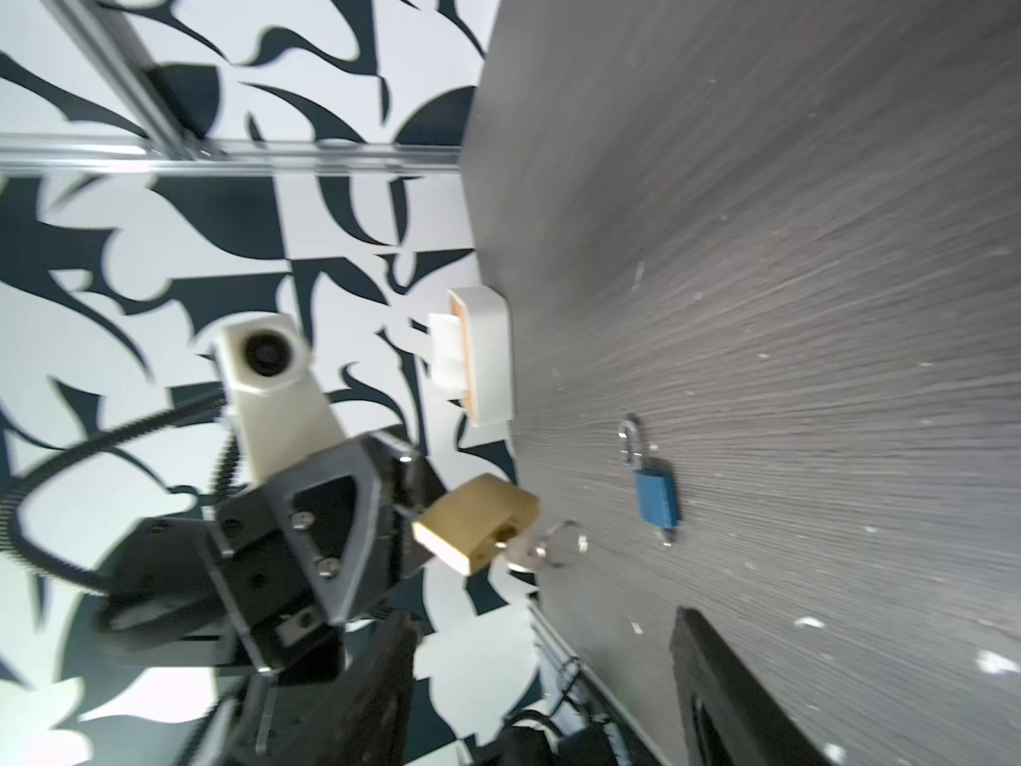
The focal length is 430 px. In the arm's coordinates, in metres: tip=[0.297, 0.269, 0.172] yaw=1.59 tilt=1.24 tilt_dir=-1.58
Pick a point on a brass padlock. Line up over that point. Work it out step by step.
Brass padlock: pixel (477, 520)
Spot straight below the gripper: (982, 478)
Offset right in the image ≈ -0.050 m
Offset up in the image ≈ -0.011 m
Image right, in the arm's axes = (cos(yaw), sin(yaw)) = (cos(1.59), sin(1.59)) = (-0.019, 1.000)
Image up, in the arm's axes = (-sin(yaw), cos(yaw)) = (-1.000, -0.019)
Move = offset right × image right + offset up × image up = -0.050 × (-0.019, 1.000) + (-0.011) × (-1.000, -0.019) = (0.012, -0.050) m
Target = tip + move = (0.297, 0.269) + (0.012, -0.050) = (0.309, 0.219) m
Length of the move = √(0.012² + (-0.050)²) = 0.051 m
Lined up already (within 0.02 m)? 0.051 ≥ 0.02, so no
